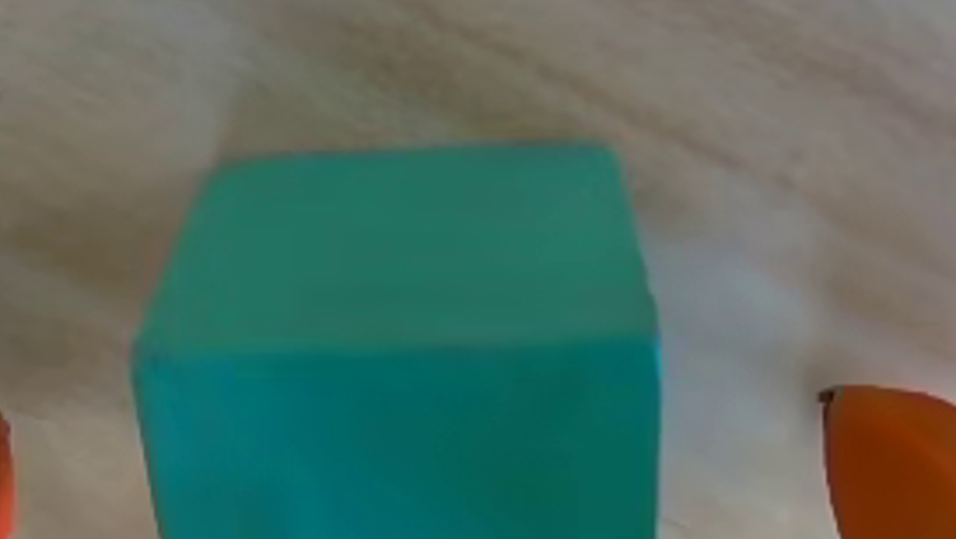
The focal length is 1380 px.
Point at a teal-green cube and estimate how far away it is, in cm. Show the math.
Position in the image: (397, 348)
Endpoints: (145, 442), (657, 436)
Span in pixels = sqrt((657 - 145)^2 + (442 - 436)^2) = 512 px
True span: about 4.0 cm
Depth = focal length * true span / span in pixels = 1380 * 4.0 / 512 = 10.8 cm
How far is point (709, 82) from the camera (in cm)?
13.2
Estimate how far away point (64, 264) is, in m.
0.147
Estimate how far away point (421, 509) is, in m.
0.111
